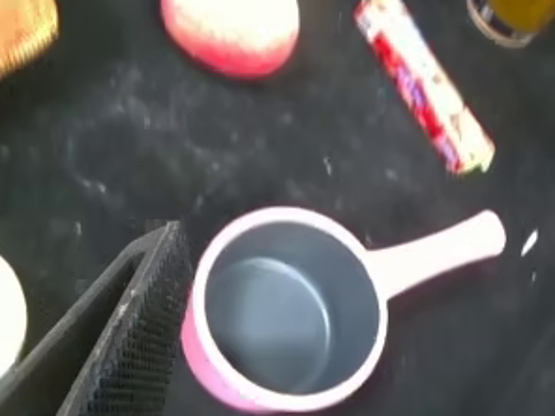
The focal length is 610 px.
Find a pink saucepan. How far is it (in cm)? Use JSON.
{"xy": [293, 287], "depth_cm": 32.0}
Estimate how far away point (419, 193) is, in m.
0.38
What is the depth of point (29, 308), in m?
0.26
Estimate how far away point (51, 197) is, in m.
0.28
